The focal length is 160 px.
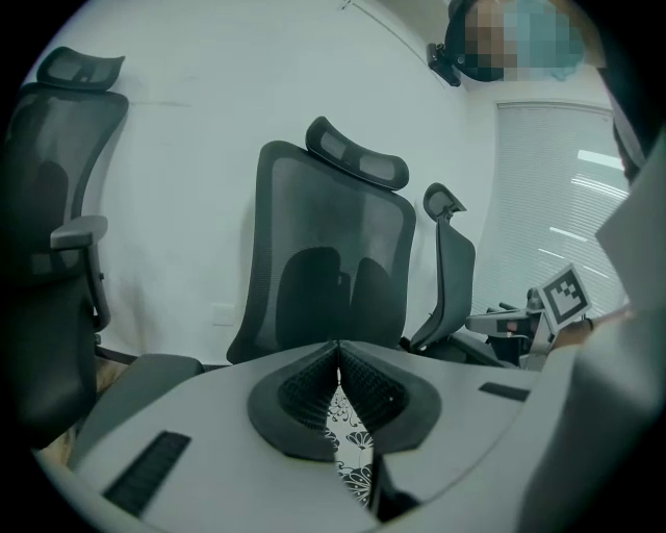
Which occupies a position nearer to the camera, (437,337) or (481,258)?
(437,337)

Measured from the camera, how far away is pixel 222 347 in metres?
0.523

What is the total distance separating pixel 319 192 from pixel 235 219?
11.09 inches

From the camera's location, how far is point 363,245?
15.92 inches

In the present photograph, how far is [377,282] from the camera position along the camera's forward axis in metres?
0.417

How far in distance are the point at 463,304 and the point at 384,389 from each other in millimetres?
890

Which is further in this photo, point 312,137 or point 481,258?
point 481,258

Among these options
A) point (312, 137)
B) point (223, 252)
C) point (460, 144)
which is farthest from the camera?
point (460, 144)

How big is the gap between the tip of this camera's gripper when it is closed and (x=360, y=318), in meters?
0.305

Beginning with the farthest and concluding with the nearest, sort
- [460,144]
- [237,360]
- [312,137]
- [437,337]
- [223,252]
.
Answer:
1. [460,144]
2. [437,337]
3. [223,252]
4. [312,137]
5. [237,360]

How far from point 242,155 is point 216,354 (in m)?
0.755

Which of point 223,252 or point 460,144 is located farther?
point 460,144

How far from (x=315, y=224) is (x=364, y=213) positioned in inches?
5.96

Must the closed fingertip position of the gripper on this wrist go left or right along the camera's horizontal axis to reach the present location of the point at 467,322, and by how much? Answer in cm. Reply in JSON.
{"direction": "right", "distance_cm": 21.8}

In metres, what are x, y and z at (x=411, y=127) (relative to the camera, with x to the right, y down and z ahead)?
(0.399, -0.722, 0.616)

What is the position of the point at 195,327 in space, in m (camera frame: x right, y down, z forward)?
(-0.529, 0.234, 0.458)

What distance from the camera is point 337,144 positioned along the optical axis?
0.397 meters

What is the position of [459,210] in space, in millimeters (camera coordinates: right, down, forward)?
(734, -325, 761)

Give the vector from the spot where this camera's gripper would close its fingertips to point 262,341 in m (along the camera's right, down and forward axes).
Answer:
(-0.156, 0.103, 0.178)

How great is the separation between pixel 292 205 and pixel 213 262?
0.341 metres

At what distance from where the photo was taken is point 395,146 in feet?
2.016

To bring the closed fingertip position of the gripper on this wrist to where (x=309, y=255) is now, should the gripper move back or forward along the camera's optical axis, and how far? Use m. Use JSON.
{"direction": "forward", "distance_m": 0.226}

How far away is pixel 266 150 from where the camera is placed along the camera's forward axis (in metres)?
0.305

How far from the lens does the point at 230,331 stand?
525mm

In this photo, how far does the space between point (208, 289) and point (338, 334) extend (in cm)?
45.7

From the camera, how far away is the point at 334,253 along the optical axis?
363 mm

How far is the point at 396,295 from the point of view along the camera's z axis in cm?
44.7
